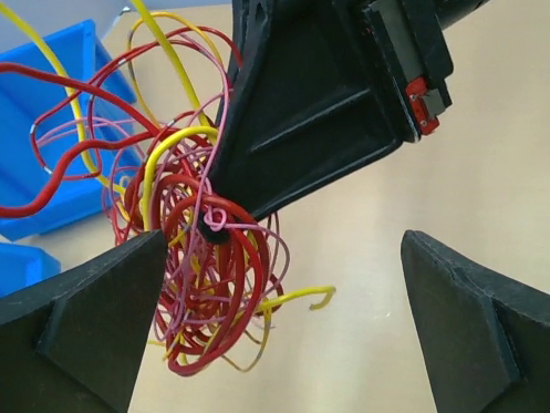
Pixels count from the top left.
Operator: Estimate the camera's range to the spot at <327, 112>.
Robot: Roughly 15.3 centimetres.
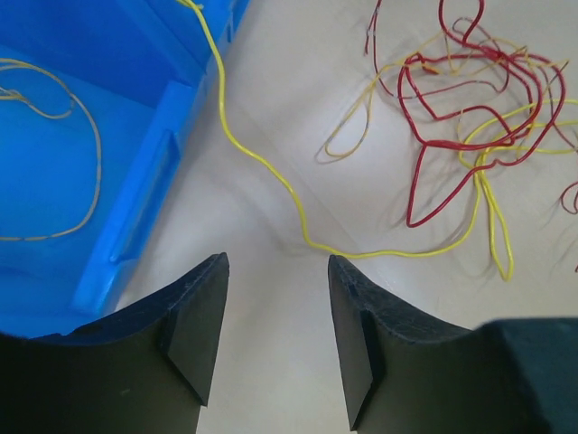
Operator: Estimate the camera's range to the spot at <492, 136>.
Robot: Roughly 28.9 centimetres.
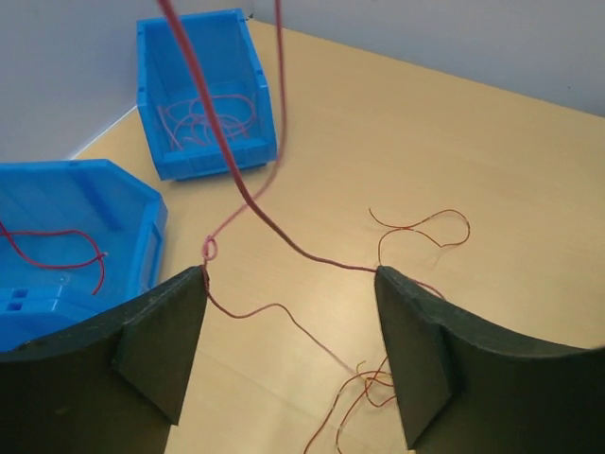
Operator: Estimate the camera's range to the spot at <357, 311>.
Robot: Roughly 39.4 centimetres.
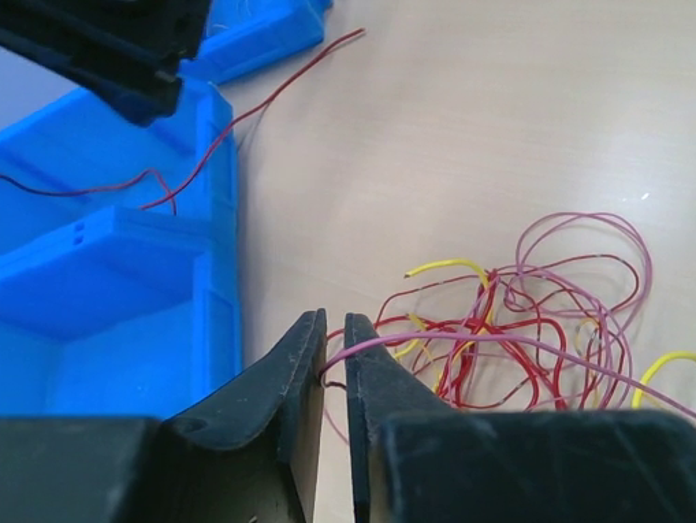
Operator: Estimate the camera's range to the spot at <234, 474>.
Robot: Roughly 6.0 centimetres.
